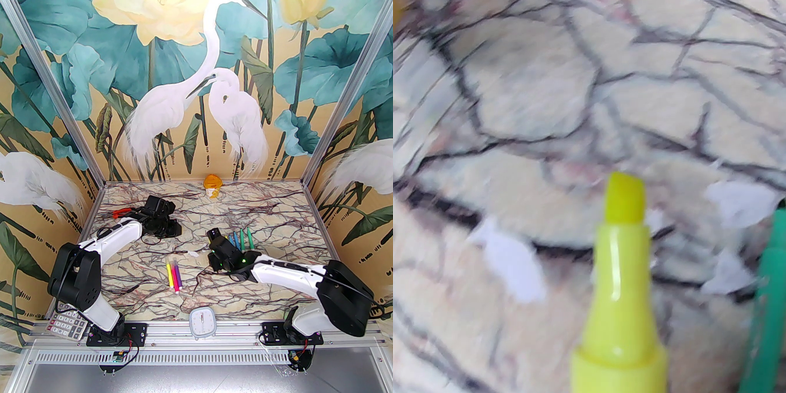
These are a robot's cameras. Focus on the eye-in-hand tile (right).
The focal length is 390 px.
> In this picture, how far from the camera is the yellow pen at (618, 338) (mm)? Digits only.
56
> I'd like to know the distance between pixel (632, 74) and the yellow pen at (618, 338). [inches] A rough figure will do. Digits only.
7
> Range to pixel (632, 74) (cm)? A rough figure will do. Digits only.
22
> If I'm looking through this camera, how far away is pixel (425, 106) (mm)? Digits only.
238
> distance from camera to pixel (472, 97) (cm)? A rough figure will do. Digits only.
23
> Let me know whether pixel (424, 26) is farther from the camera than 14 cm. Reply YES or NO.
YES
